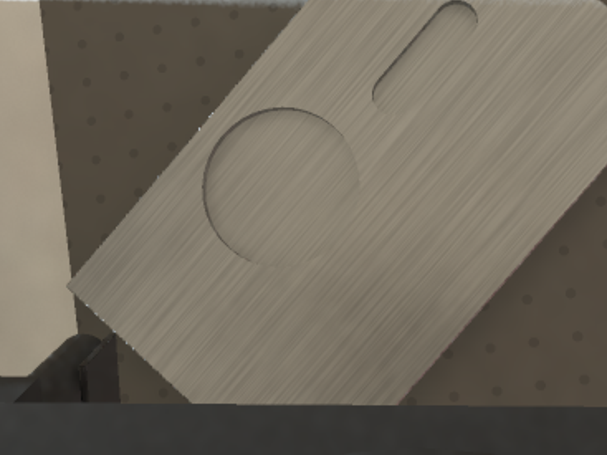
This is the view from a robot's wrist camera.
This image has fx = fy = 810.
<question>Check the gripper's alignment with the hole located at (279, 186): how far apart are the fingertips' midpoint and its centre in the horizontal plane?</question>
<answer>6.3cm.</answer>
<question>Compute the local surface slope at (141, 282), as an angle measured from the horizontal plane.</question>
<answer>0 deg.</answer>
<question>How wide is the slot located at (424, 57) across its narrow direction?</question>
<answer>1.2cm.</answer>
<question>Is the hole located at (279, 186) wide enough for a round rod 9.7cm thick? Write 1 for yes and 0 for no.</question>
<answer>0</answer>
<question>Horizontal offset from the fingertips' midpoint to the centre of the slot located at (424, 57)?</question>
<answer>8.6cm.</answer>
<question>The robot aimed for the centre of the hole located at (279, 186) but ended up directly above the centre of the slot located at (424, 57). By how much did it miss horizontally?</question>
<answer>5.5cm.</answer>
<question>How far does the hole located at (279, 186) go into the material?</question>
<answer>0.3cm.</answer>
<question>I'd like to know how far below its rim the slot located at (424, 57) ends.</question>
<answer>0.3cm.</answer>
